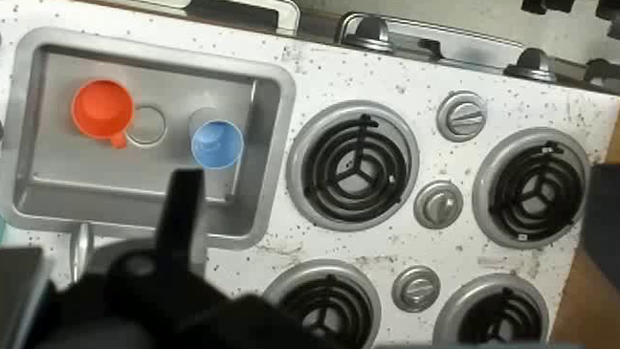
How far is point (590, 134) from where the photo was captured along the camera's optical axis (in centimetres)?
71.9

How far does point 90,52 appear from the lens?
1.991ft

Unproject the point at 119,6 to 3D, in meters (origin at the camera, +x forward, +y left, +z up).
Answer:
(0.594, 0.166, 0.147)

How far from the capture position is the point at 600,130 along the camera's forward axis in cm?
72.0

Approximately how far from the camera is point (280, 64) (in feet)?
2.082

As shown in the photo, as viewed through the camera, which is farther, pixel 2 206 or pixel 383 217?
pixel 383 217

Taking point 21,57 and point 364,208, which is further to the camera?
point 364,208

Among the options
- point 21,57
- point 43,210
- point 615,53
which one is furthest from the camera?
point 615,53

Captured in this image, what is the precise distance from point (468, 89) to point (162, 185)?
12.49 inches

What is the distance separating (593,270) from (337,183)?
27.8 cm

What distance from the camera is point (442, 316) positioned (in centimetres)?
74.1

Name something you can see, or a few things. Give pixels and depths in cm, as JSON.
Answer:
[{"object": "orange cup", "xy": [102, 109], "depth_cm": 63.2}, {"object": "sink", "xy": [98, 202], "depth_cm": 67.3}]

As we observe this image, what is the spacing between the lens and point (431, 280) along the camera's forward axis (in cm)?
72.6

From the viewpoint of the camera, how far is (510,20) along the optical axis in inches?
50.01

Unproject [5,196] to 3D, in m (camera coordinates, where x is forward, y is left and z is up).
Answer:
(0.613, 0.269, -0.019)

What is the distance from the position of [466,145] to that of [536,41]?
2.277 ft

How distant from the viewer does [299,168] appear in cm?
65.2

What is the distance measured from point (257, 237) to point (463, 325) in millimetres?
244
